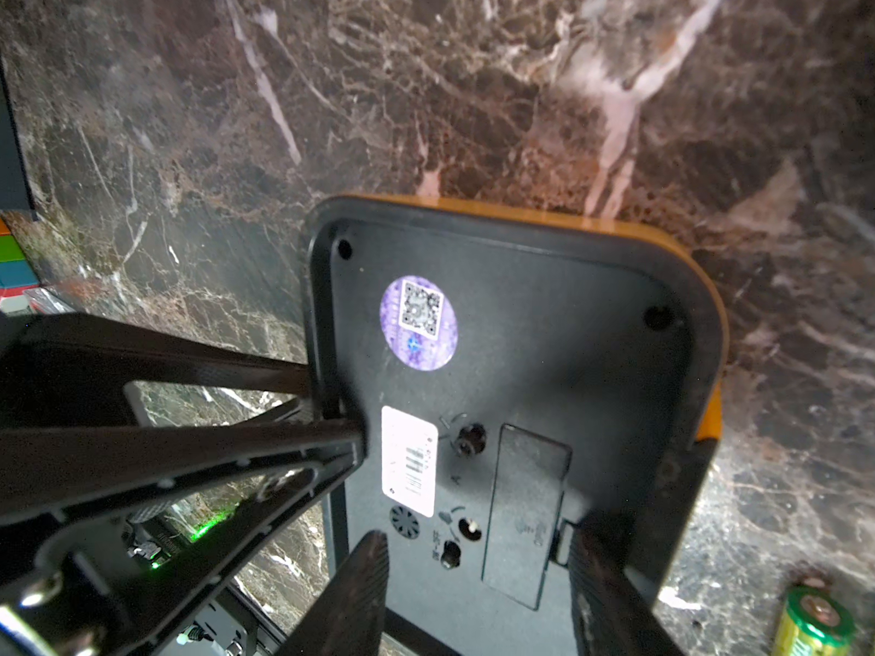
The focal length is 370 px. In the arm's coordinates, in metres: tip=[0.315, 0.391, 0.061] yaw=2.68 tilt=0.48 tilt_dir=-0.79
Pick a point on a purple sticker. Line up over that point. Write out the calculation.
Purple sticker: at (419, 322)
Where the gripper would land: (490, 522)
Offset right in the picture ≈ -0.020 m
Offset up in the picture ≈ 0.053 m
Picture right, in the arm's axes = (cos(yaw), sin(yaw)) = (cos(2.68), sin(2.68)) = (-0.895, 0.445)
Picture up, in the arm's axes = (-sin(yaw), cos(yaw)) = (-0.445, -0.895)
Move = offset right · picture right + offset up · picture up = -0.020 · (-0.895, 0.445) + 0.053 · (-0.445, -0.895) = (-0.006, -0.056) m
New position = tip + move = (0.315, 0.391) + (-0.006, -0.056) = (0.309, 0.335) m
Length of the move = √((-0.006)² + (-0.056)²) = 0.056 m
Lined up already (within 0.02 m)? 0.056 ≥ 0.02, so no
